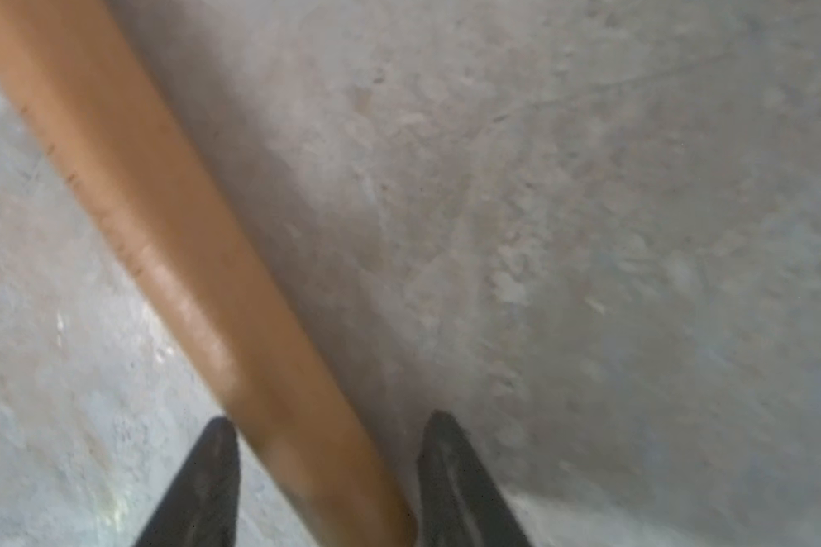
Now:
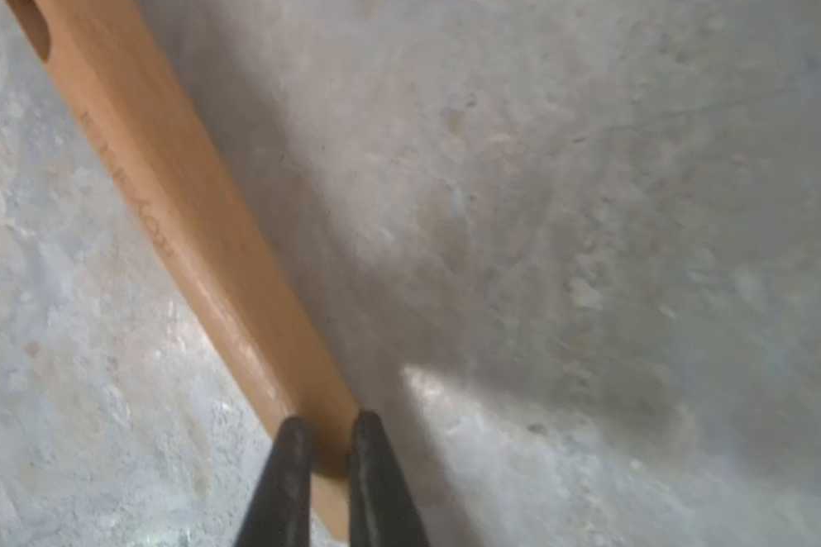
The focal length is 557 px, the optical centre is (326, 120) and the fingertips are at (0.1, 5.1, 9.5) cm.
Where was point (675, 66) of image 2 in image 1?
[604, 31]
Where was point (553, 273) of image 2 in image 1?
[475, 268]
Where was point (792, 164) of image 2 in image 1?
[729, 140]
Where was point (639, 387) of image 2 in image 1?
[568, 386]
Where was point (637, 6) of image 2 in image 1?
out of view
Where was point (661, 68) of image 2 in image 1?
[588, 34]
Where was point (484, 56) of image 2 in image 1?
[392, 24]
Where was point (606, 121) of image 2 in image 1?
[528, 97]
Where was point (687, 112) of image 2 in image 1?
[617, 84]
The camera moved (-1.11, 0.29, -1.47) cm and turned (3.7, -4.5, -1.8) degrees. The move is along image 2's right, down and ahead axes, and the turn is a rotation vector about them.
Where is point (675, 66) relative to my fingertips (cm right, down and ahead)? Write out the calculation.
Match in image 1: (604, 31)
Lens distortion: small
Without the rotation = (604, 31) rotated by (-3.7, 4.5, 1.8) degrees = (661, 74)
Disparity in x = 661 − 675 = -14 px
Pixels from centre = 661 − 326 = 335 px
Depth = (focal length × move right − pixels from centre × move ahead) ÷ disparity = (557 × (-1.11) − 335 × (-1.47)) ÷ (-14) = (-618.27 − (-492.45)) ÷ (-14) = -125.82 ÷ (-14) = 9.0 cm
Right of the camera = (x − centre x) × depth ÷ focal length = (675 − 326) × 9.0 ÷ 557 = 5.6 cm
Down from the camera = (y − centre y) × depth ÷ focal length = (66 − 120) × 9.0 ÷ 557 = -0.9 cm
Offset = (right, down, depth) − fingertips = (5.6, -0.9, 9.0) − (0.1, 5.1, 9.5) = (5.5, -6.0, -0.5) cm
Between the fingers? no
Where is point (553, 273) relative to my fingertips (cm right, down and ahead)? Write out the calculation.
Match in image 1: (475, 268)
Lens distortion: small
Without the rotation = (475, 268) rotated by (-3.7, 4.5, 1.8) degrees = (521, 317)
Disparity in y = 317 − 273 = 44 px
Pixels from centre = 317 − 120 = 197 px
Depth = (focal length × move down − pixels from centre × move ahead) ÷ disparity = (557 × 0.29 − 197 × (-1.47)) ÷ 44 = (161.53 − (-289.59)) ÷ 44 = 451.12 ÷ 44 = 10.3 cm
Right of the camera ≈ 4.2 cm
Down from the camera ≈ 2.6 cm
Offset = (right, down, depth) − fingertips = (4.2, 2.6, 10.3) − (0.1, 5.1, 9.5) = (4.1, -2.5, 0.8) cm
Between the fingers? no
